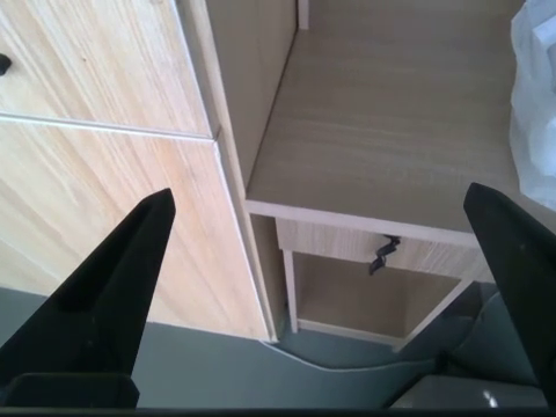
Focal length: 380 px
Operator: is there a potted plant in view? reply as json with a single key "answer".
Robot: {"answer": "no"}
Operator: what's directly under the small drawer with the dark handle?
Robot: there's an open, empty-looking compartment under the drawer.
Operator: Distance from camera to the desk at pixel 375,127: does it exceed 200 mm?
Robot: Yes.
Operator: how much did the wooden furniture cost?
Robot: the photo doesn't show a price, so i can't tell.
